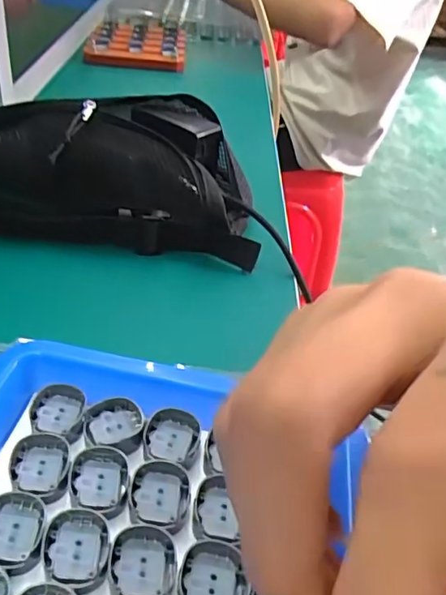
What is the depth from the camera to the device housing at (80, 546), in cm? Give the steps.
Edges: (80, 510), (80, 592)
True size across the line of sight ≈ 3.1 cm
Apparent size = 592 - 510 = 82 px
Focal length ≈ 530 px
Depth = focal length * true size / apparent size = 530 * 3.1 / 82 = 20.0 cm
